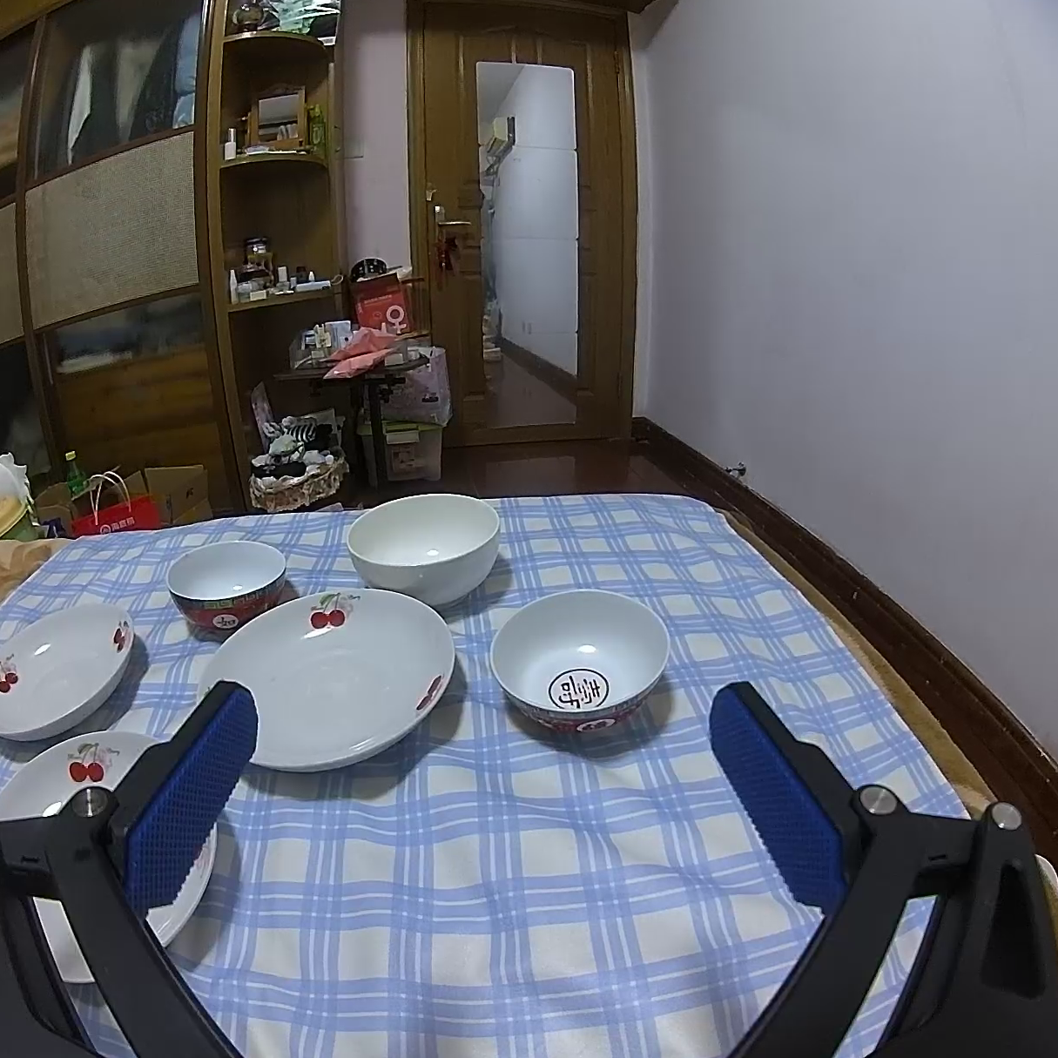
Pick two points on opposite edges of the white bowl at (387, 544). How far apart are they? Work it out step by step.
Actual span ~ 13.2 cm
Edges: (349, 550), (497, 550)
Apparent span = 497 - 349 = 148 px
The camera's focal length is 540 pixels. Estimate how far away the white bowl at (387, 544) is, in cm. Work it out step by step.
Distance from the camera = focal length * actual span / apparent span = 540 * 13.2 / 148 = 48.2 cm
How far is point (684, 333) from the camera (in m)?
1.829
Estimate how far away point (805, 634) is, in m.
0.405
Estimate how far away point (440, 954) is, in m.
0.196
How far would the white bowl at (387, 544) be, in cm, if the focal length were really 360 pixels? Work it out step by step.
Distance from the camera = focal length * actual span / apparent span = 360 * 13.2 / 148 = 32.1 cm
